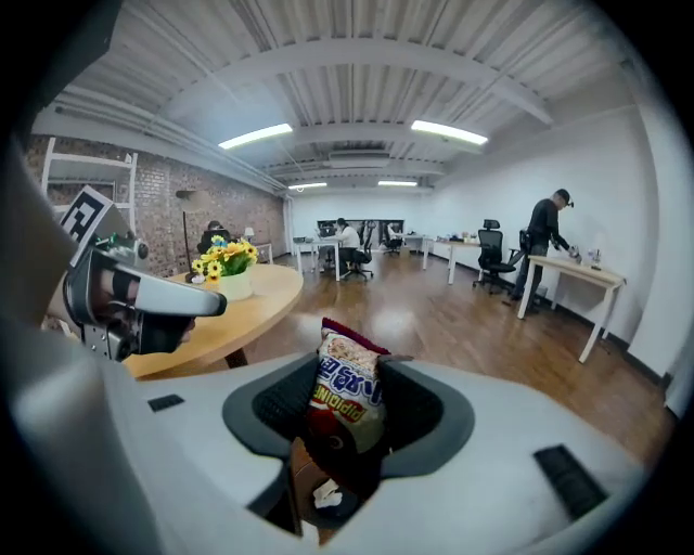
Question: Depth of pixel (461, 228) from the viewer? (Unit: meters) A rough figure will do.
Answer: Approximately 3.79 meters.

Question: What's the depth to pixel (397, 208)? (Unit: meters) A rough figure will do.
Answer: 5.50 meters from the camera.

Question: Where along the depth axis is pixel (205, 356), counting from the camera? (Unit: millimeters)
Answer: Approximately 211 millimeters.

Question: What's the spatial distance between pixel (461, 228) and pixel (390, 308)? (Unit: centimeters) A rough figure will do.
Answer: 356 centimeters or so.

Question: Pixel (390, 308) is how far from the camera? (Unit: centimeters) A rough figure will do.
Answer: It's about 191 centimeters away.

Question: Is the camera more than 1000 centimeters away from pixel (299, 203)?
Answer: no

